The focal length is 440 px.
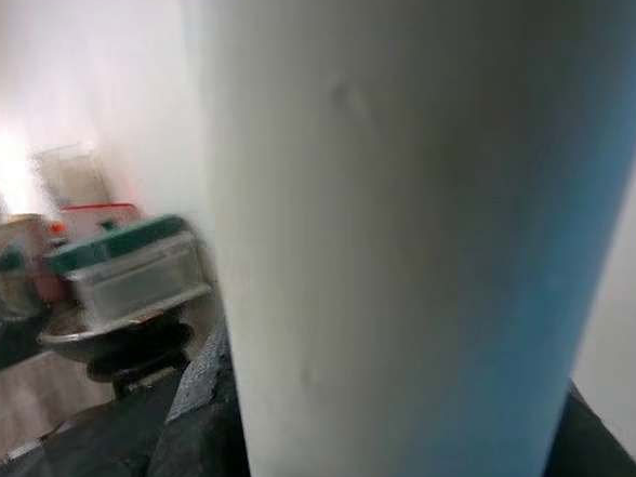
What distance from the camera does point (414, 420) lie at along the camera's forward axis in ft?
0.206

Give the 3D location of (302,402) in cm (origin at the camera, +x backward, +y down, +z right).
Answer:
(-6.4, 2.4, -0.2)

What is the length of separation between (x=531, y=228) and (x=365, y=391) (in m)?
0.031

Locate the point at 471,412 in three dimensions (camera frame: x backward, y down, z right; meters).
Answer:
(-0.063, 0.025, 0.022)

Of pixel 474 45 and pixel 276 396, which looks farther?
pixel 276 396

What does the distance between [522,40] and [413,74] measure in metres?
0.011

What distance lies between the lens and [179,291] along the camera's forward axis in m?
0.993

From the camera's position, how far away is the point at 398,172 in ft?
0.165

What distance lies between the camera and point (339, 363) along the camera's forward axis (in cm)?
6.1

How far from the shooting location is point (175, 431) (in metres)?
0.068

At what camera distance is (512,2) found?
4.3 centimetres

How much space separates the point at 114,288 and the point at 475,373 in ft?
3.158

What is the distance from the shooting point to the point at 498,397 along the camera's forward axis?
6.3 centimetres

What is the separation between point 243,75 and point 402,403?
0.048 meters

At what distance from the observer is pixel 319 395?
0.063m

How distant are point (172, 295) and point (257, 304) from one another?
981mm

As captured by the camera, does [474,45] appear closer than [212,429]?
Yes

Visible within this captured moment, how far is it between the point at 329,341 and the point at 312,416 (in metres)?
0.013

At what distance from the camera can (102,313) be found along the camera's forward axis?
0.903 meters

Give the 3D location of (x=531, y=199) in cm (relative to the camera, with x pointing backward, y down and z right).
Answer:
(-5.2, -0.5, 2.5)
